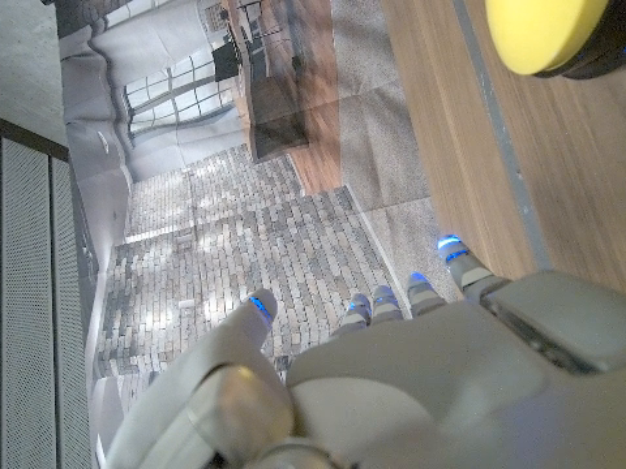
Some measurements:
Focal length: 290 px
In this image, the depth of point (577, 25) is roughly 0.102 m.
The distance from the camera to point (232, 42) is 0.651 m.
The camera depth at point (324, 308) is 0.538 m.
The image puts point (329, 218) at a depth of 0.550 m.
